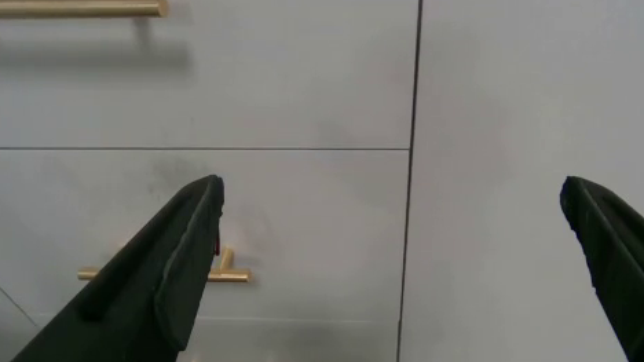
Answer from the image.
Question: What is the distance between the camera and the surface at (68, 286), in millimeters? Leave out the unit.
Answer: 475

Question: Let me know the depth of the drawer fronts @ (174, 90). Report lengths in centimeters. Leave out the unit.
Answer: 29.9

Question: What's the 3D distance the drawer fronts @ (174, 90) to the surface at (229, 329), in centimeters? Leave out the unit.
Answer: 32.0

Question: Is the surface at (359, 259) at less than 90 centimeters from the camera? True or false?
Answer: true

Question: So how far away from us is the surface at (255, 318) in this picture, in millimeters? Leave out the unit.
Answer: 501

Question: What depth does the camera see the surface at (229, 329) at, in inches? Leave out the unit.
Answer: 20.6

